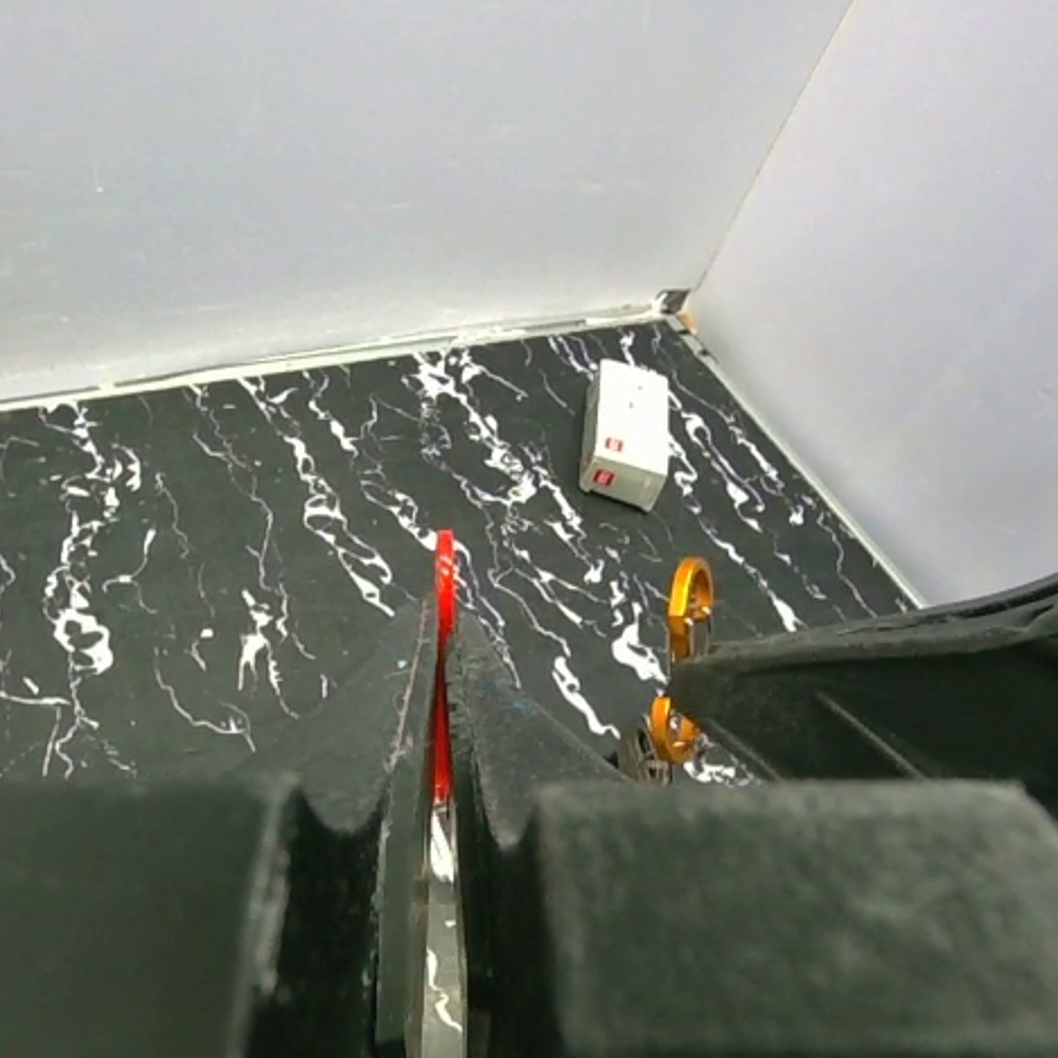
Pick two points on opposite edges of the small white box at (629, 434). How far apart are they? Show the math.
Physical span: about 6.1 cm
Edge pixels: (584, 430), (669, 439)
Span in pixels = sqrt((669 - 584)^2 + (439 - 430)^2) = 85 px
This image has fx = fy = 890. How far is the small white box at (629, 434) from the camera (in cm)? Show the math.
Depth = focal length * physical span / span in pixels = 890 * 6.1 / 85 = 63.9 cm
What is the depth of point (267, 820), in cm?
3.6
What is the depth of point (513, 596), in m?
0.551
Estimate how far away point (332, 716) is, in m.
0.098
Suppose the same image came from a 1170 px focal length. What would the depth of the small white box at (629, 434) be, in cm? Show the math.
Depth = focal length * physical span / span in pixels = 1170 * 6.1 / 85 = 84.0 cm
